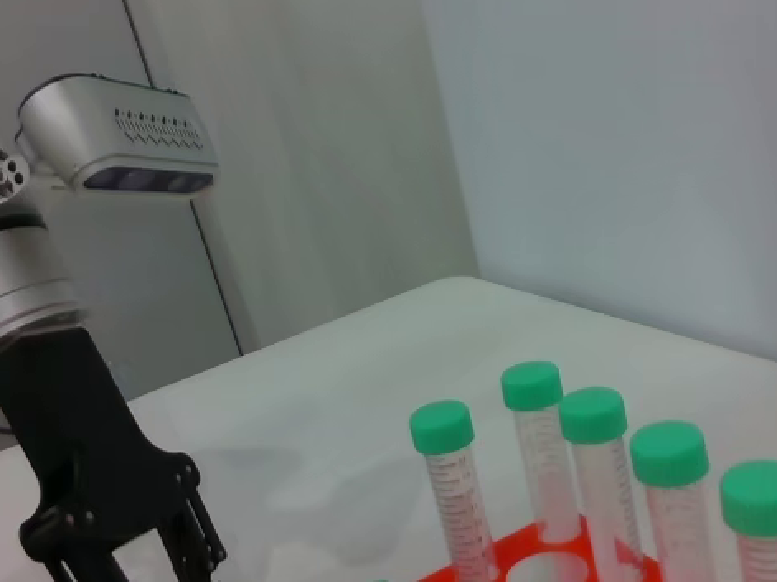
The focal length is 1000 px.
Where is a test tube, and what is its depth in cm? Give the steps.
Location: (532, 391)
Edge pixels: (527, 364), (557, 542)
Apparent size = √((557 - 527)² + (542 - 364)²) = 181 px
Real size ≈ 6.7 cm
Depth = focal length · real size / apparent size = 1000 · 6.7 / 181 = 37.0 cm
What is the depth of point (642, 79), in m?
0.632
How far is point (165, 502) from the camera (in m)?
0.433
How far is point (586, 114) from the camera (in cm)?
69.4
